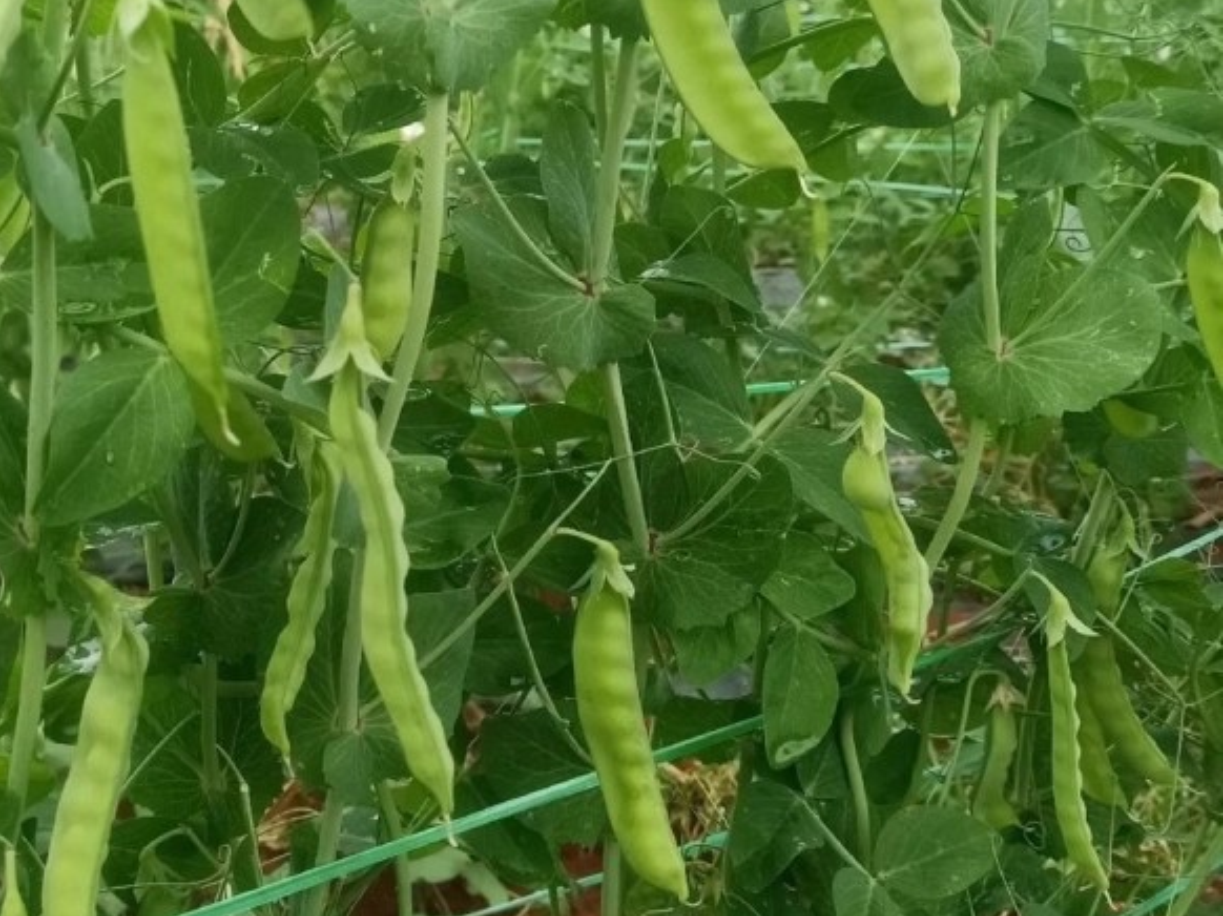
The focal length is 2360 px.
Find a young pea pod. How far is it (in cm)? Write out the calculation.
Location: (385, 585)
Edge pixels: (343, 358), (444, 812)
Apparent size = sqrt((444 - 343)^2 + (812 - 358)^2) = 465 px
Real size: about 8.5 cm
Depth = focal length * real size / apparent size = 2360 * 8.5 / 465 = 43.1 cm
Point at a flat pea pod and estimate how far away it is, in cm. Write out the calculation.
Location: (175, 219)
Edge pixels: (133, 9), (217, 442)
Apparent size = sqrt((217 - 133)^2 + (442 - 9)^2) = 441 px
Real size: about 7.3 cm
Depth = focal length * real size / apparent size = 2360 * 7.3 / 441 = 39.1 cm
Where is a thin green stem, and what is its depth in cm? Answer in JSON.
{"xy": [440, 101], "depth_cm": 44.1}
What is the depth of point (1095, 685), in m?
0.580
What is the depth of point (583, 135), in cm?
50.5
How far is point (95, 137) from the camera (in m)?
0.461
